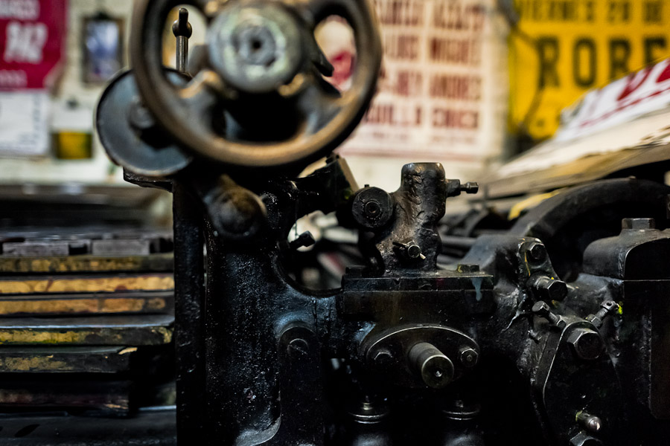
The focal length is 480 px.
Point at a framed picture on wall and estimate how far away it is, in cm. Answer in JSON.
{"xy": [102, 48], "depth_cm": 195.0}
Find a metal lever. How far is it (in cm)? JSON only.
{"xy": [182, 39], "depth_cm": 59.7}
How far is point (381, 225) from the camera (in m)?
0.567
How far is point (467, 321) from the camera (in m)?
0.575
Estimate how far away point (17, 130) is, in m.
1.849
